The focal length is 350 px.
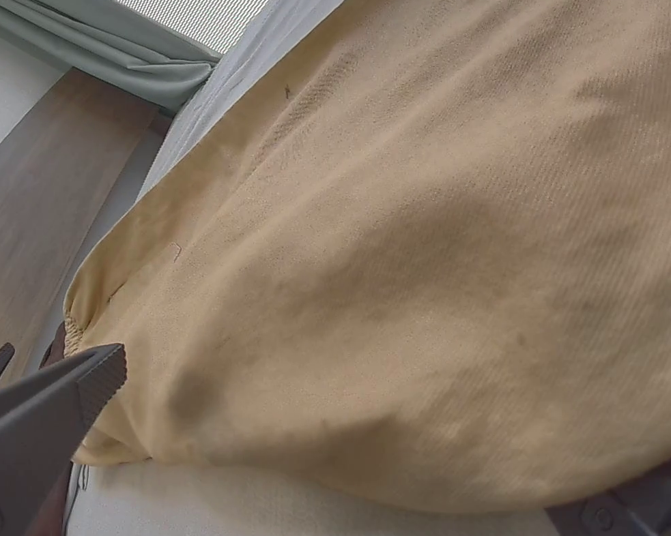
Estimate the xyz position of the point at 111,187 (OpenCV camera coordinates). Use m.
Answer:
(-0.710, -0.227, 0.968)

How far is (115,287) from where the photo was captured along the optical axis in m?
0.296

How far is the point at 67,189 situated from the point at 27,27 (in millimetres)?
628

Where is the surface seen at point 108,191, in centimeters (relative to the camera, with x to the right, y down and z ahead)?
(-71.3, -21.1, 95.6)

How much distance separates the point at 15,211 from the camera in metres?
0.742

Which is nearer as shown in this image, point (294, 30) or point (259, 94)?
point (259, 94)

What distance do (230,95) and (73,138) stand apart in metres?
0.845

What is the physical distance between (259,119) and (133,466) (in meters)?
0.250

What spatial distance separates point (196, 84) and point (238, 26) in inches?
9.80

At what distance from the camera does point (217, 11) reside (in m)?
0.912

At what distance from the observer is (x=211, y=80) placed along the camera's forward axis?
2.851ft

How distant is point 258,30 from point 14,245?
0.850 m

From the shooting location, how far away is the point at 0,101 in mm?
758

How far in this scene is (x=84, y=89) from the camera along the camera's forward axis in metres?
0.968

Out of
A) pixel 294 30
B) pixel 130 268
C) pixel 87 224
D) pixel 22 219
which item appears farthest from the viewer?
pixel 87 224

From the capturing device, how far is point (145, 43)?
91.4 centimetres

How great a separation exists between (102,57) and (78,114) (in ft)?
0.722

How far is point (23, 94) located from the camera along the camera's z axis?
2.685 feet

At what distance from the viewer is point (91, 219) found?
0.900 meters

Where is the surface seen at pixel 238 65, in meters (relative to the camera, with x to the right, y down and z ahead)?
(-0.180, -0.378, 0.575)

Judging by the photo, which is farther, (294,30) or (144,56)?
(144,56)

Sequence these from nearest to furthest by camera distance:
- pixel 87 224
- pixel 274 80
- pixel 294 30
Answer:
pixel 274 80 → pixel 294 30 → pixel 87 224
